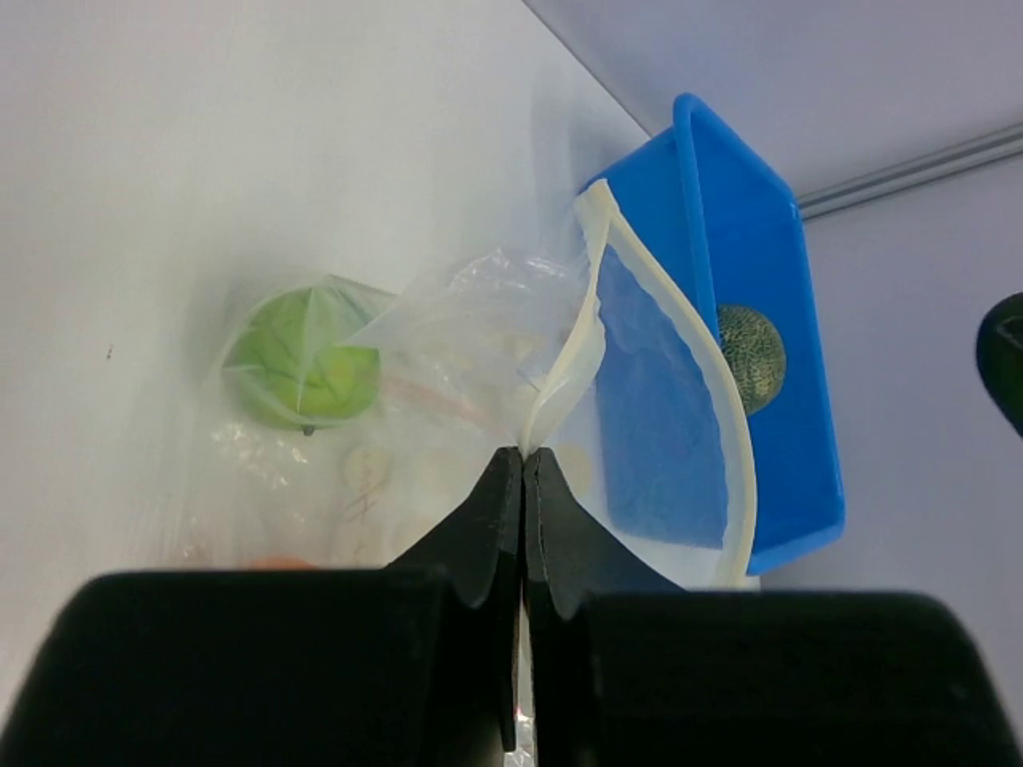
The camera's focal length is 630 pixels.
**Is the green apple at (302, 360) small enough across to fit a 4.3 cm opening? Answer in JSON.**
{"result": false}

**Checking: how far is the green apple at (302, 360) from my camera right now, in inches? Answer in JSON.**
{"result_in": 11.2}

